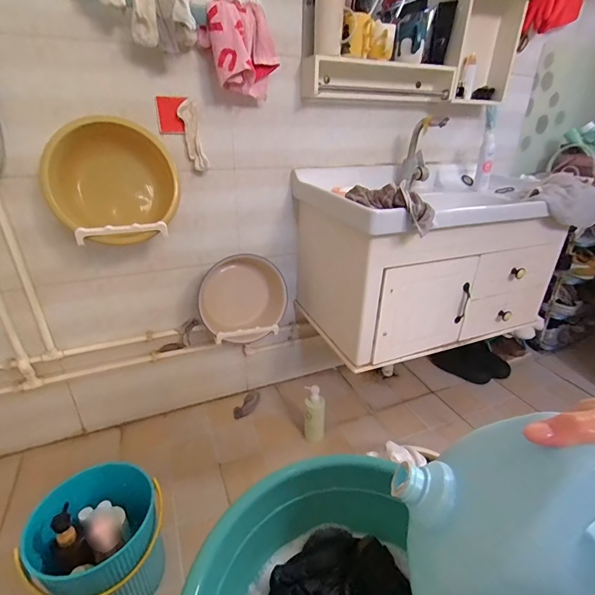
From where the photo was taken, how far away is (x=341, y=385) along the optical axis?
153.2 cm

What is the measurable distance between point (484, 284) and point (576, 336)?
1.186m

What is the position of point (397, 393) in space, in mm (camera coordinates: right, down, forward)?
(423, 407, 1510)

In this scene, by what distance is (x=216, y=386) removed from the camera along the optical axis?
56.55 inches

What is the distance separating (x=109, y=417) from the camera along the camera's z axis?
1.323m

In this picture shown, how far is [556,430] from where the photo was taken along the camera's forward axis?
0.244 m

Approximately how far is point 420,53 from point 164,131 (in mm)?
791

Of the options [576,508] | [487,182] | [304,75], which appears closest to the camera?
[576,508]

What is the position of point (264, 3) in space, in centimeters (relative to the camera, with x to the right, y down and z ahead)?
(-9.0, -80.3, 97.6)

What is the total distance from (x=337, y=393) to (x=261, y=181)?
885 millimetres

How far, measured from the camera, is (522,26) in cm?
121.5

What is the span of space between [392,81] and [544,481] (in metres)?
1.173

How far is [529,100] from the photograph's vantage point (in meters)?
1.440

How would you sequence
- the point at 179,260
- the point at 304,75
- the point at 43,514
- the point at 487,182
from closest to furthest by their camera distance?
the point at 43,514, the point at 304,75, the point at 179,260, the point at 487,182

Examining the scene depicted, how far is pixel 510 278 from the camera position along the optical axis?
1150 millimetres

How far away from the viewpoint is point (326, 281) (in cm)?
115.4

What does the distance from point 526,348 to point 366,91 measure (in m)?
1.431

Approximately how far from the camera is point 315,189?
101.6 centimetres

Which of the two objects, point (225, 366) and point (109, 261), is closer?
point (109, 261)

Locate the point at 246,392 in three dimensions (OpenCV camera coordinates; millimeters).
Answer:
(-210, 390, 1463)

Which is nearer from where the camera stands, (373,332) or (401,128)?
(373,332)

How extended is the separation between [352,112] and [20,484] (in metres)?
1.525

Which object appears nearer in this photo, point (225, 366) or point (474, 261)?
point (474, 261)
